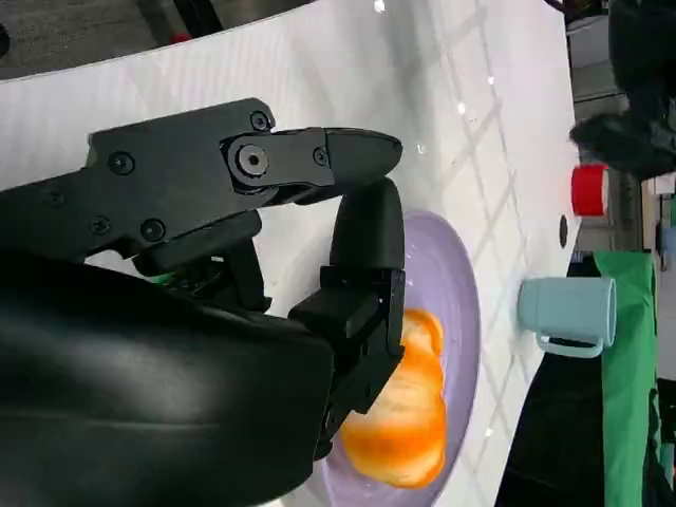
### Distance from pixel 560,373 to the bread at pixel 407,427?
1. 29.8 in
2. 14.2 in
1

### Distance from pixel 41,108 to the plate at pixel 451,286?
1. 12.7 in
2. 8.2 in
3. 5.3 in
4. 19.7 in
1

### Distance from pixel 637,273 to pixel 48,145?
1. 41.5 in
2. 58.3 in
1

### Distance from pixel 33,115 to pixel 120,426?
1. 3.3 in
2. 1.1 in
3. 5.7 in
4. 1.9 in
3

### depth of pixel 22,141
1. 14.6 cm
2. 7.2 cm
1

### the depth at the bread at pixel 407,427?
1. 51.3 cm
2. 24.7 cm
2

